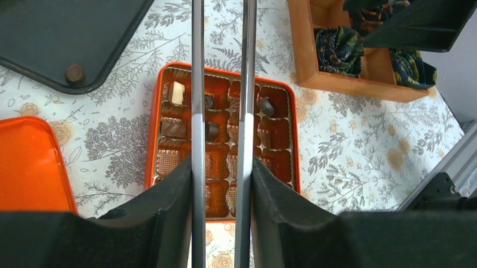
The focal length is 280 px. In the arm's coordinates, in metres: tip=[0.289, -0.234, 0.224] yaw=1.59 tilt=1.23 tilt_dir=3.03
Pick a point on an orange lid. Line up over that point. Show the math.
Orange lid: at (8, 172)
Going straight down, the gripper lands at: (222, 160)
Error right in the image ≈ -0.159 m
Error up in the image ≈ 0.015 m (measured in the arm's xy plane; from this camera angle, the point appears below the landing spot)
Image right, in the arm's axes = (cos(yaw), sin(yaw)) = (cos(1.59), sin(1.59)) = (-0.019, 1.000)
Image up, in the arm's axes = (-sin(yaw), cos(yaw)) = (-1.000, -0.019)
Move = error right × image right + error up × image up = -0.159 × (-0.019, 1.000) + 0.015 × (-1.000, -0.019) = (-0.012, -0.159) m
Goal = tip + move = (0.289, -0.234) + (-0.012, -0.159) = (0.277, -0.393) m
Length of the move = √((-0.012)² + (-0.159)²) = 0.159 m
Lined up before the move (within 0.02 m)? 0.159 ≥ 0.02, so no
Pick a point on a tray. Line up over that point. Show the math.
Tray: at (276, 131)
Going straight down, the gripper lands at: (222, 160)
Error right in the image ≈ 0.149 m
Error up in the image ≈ 0.089 m
Image right, in the arm's axes = (cos(yaw), sin(yaw)) = (cos(1.59), sin(1.59)) = (-0.019, 1.000)
Image up, in the arm's axes = (-sin(yaw), cos(yaw)) = (-1.000, -0.019)
Move = error right × image right + error up × image up = 0.149 × (-0.019, 1.000) + 0.089 × (-1.000, -0.019) = (-0.092, 0.147) m
Goal = tip + move = (0.289, -0.234) + (-0.092, 0.147) = (0.197, -0.087) m
Length of the move = √((-0.092)² + 0.147²) = 0.173 m
Lined up before the move (within 0.02 m)? 0.173 ≥ 0.02, so no
